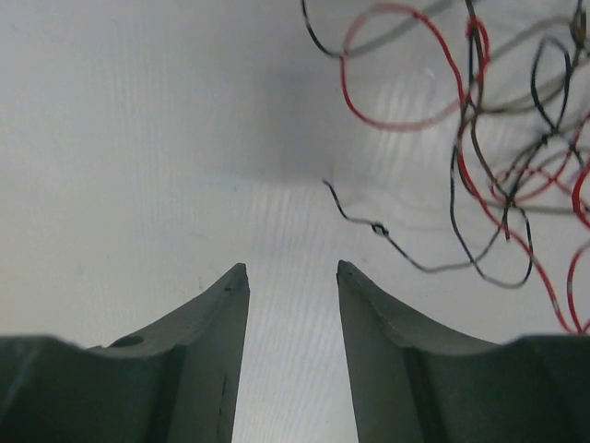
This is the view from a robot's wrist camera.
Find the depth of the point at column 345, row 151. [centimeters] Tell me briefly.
From the viewpoint of this photo, the point at column 345, row 151 is 17.9 centimetres away.
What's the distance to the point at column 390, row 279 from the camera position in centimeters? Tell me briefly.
The z-distance from the camera to the point at column 390, row 279 is 21.0 centimetres.
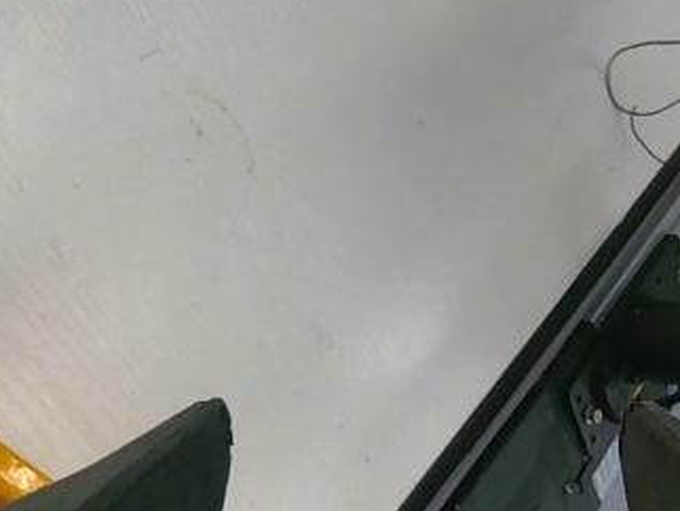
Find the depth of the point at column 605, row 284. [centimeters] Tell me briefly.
From the viewpoint of this photo, the point at column 605, row 284 is 58.7 centimetres away.
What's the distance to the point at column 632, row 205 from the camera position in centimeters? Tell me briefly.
The z-distance from the camera to the point at column 632, row 205 is 62.8 centimetres.
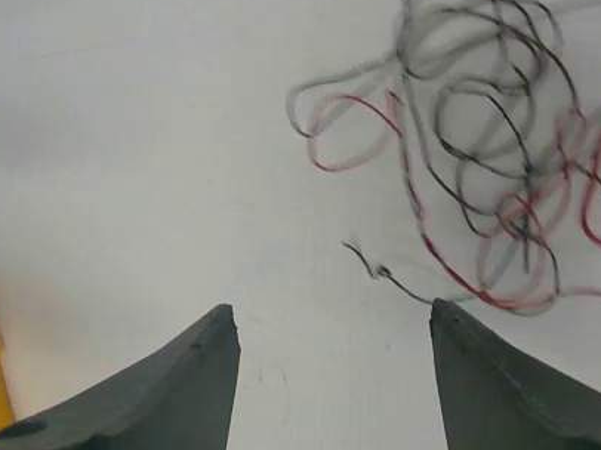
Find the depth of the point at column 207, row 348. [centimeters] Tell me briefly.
From the viewpoint of this photo, the point at column 207, row 348 is 11.4 centimetres away.
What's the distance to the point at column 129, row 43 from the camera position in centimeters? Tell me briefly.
The z-distance from the camera to the point at column 129, row 43 is 38.1 centimetres.
